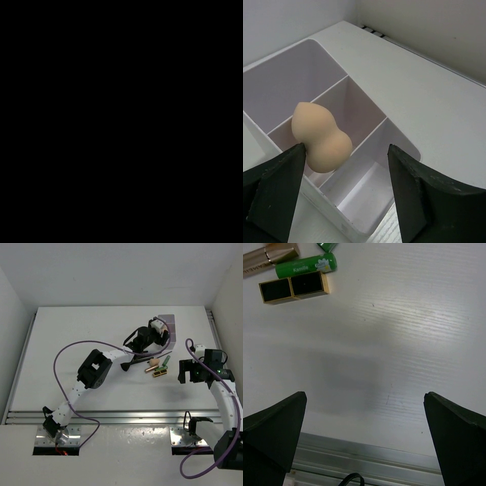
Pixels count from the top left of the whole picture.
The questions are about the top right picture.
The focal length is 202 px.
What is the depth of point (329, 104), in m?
0.192
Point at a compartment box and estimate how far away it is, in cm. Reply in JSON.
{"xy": [281, 82], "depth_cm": 19.1}
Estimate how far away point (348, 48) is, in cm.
42.0
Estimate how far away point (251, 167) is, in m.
0.249
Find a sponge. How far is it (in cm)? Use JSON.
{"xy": [319, 138], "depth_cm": 14.7}
